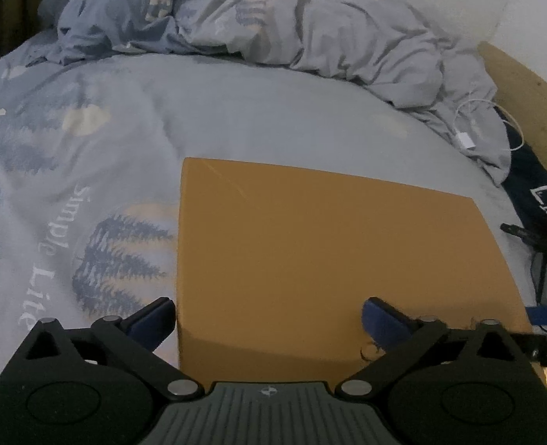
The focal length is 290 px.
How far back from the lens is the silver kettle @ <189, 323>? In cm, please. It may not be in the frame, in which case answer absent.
absent
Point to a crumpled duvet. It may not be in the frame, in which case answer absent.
<301, 23>
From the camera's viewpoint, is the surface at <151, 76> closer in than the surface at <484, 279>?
no
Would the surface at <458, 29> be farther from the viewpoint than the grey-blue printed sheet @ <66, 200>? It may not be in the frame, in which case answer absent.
yes
